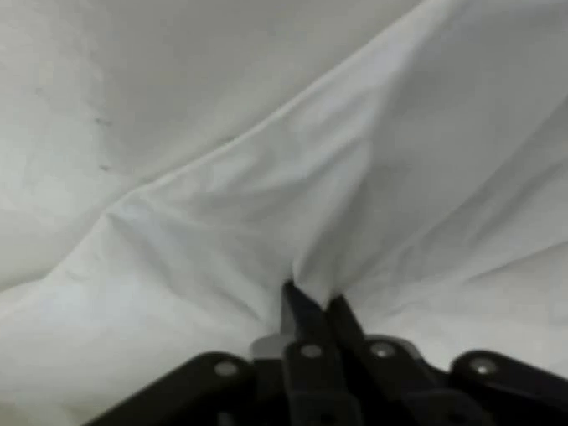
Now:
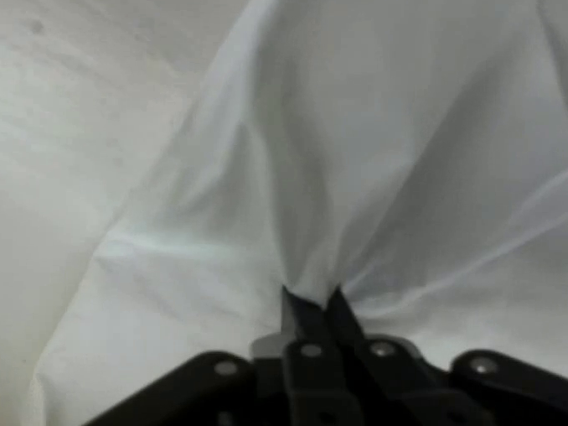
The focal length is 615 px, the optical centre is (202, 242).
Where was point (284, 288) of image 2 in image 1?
moved
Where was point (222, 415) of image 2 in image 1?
on the gripper
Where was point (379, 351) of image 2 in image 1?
on the gripper
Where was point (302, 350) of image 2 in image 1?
on the gripper
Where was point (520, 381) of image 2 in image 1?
on the gripper
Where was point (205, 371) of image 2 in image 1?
on the gripper
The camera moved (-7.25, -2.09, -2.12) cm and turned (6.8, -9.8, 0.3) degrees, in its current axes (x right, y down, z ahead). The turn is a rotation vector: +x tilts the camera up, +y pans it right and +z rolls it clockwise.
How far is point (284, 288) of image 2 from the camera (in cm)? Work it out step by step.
In image 1: it moved, so can't triangulate
Depth ≈ 16.0 cm
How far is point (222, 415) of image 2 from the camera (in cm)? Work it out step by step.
In image 1: it moves with the camera, so can't triangulate
Depth ≈ 11.4 cm
